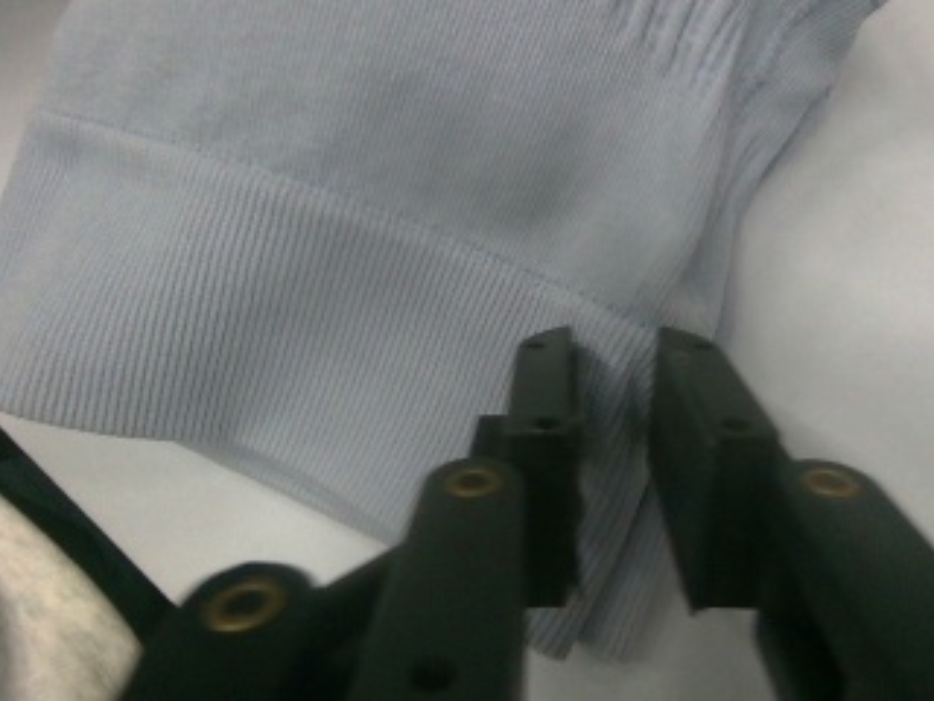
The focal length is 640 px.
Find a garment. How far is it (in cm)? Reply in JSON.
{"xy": [372, 220], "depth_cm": 9.3}
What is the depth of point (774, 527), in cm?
7.0
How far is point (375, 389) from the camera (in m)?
0.10
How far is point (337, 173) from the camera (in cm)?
9.2
